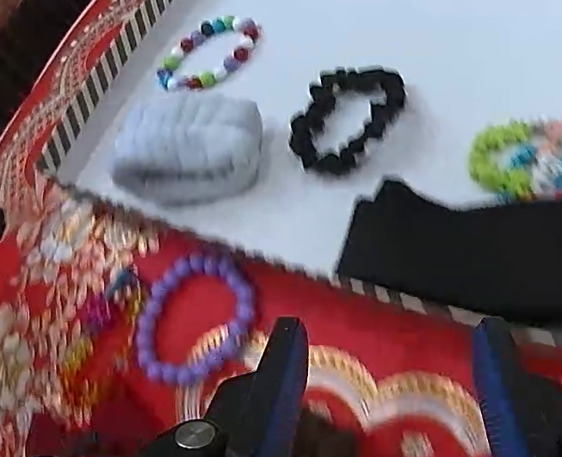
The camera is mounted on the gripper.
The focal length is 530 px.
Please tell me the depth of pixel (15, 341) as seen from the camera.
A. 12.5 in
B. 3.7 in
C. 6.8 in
A.
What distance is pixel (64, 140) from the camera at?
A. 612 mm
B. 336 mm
B.
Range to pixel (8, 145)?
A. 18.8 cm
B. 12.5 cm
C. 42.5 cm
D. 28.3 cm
C.
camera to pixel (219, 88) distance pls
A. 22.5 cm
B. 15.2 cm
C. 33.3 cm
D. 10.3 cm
C.
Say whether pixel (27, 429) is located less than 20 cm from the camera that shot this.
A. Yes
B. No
B.
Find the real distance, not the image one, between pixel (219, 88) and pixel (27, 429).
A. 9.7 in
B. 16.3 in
A.
